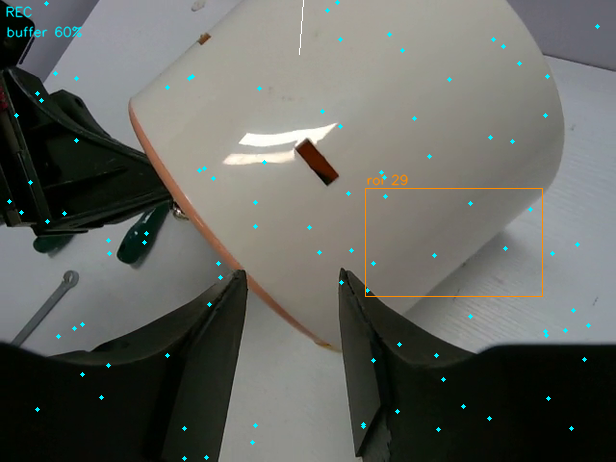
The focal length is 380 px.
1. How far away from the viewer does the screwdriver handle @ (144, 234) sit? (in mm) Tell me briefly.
About 489mm from the camera.
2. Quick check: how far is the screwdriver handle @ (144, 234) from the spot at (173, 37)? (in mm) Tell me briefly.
They're about 347mm apart.
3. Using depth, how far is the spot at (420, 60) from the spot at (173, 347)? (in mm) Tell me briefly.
Close to 158mm.
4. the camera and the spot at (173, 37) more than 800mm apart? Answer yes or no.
no
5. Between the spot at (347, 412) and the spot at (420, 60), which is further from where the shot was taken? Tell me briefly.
The spot at (347, 412) sits farther back.
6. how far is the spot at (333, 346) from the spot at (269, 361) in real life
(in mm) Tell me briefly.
Around 208mm, point to point.
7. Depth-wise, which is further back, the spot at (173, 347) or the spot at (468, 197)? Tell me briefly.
The farther one is the spot at (468, 197).
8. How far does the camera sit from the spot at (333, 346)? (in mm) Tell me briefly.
I'd say 212mm.
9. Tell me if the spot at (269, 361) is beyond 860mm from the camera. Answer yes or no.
no
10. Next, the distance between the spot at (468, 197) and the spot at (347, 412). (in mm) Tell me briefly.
It's about 255mm.
